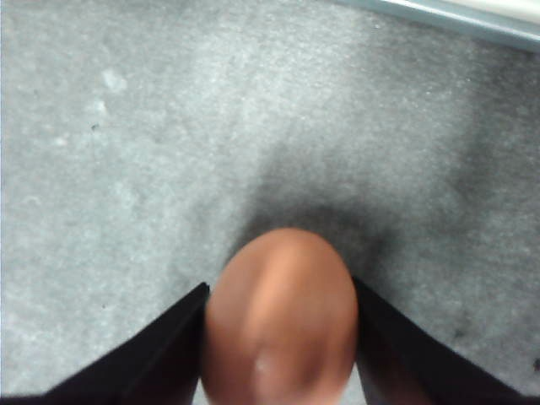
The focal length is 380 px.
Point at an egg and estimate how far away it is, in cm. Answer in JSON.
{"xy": [282, 308], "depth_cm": 8.6}
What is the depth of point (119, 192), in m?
0.139
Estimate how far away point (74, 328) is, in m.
0.140
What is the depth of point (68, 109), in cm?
14.4
